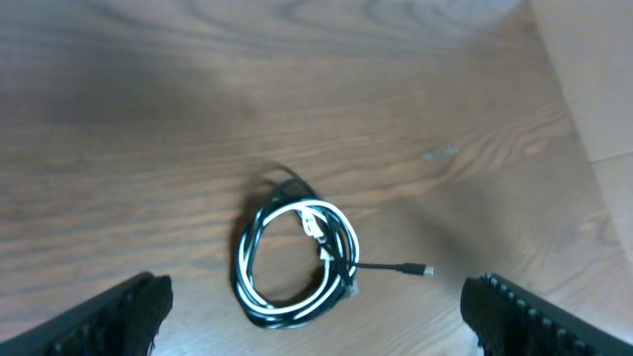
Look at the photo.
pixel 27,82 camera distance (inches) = 8.9
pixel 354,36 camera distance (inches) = 16.2
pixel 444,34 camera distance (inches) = 20.5
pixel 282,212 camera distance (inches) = 10.8
